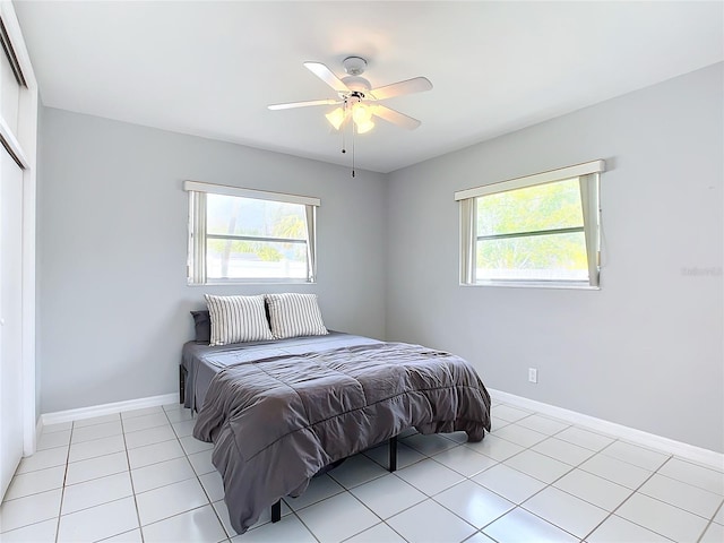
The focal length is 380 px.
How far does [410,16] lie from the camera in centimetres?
195

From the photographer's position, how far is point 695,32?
2.09 m

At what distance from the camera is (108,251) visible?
3.23 metres

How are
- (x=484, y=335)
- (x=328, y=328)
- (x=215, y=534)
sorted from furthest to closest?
(x=328, y=328) → (x=484, y=335) → (x=215, y=534)

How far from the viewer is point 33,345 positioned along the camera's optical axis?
2469 millimetres

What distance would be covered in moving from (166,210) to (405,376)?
265 centimetres

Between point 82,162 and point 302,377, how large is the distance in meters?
2.66

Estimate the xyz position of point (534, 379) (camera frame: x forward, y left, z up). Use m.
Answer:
(3.35, -1.52, -0.95)

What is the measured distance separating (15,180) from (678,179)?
4.17m

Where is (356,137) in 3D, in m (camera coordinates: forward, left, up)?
(3.69, 0.05, 1.30)

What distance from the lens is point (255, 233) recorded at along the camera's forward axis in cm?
401

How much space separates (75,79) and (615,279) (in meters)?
4.10

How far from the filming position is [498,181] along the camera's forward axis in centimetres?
363

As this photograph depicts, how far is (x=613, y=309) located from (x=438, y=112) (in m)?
2.05

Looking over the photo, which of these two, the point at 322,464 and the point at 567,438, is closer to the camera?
the point at 322,464

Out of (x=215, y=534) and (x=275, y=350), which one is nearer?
(x=215, y=534)

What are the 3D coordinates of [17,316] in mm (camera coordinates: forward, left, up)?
(2303, 2088, -271)

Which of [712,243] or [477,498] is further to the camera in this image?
[712,243]

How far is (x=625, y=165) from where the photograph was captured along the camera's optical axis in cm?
279

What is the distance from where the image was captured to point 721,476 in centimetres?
225

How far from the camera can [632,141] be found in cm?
276

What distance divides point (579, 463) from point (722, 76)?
8.46ft

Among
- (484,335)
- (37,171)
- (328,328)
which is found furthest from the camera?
(328,328)
